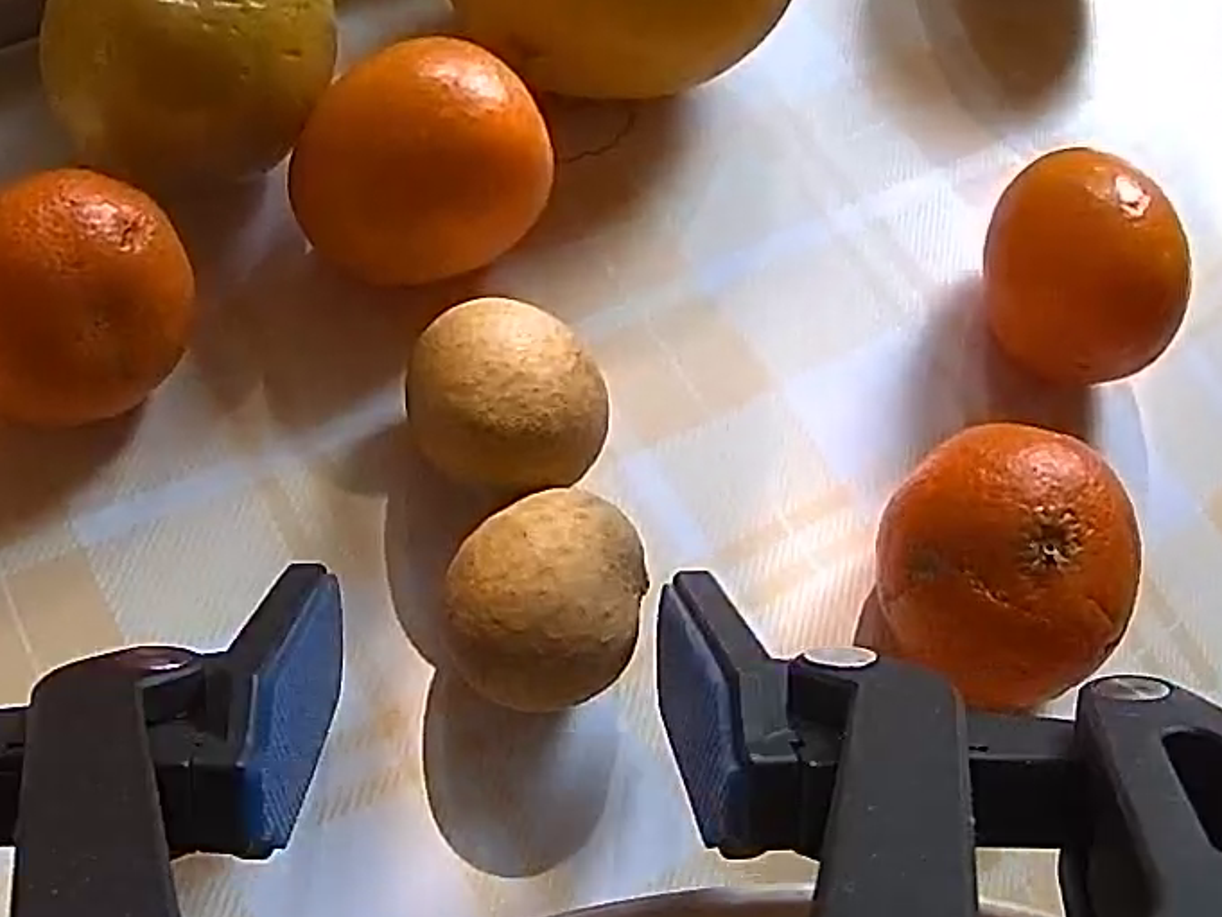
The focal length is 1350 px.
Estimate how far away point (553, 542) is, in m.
0.162
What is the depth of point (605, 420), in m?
0.182
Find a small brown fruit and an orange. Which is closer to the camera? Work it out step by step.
Small brown fruit: pixel (551, 576), depth ~ 16.0 cm
Orange: pixel (422, 173), depth ~ 18.8 cm
Depths: 16.0 < 18.8
Closer: small brown fruit
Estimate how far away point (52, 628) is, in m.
0.169
